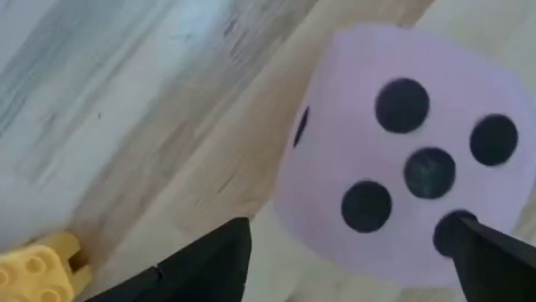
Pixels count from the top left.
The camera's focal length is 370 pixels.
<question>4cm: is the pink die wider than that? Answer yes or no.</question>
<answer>yes</answer>
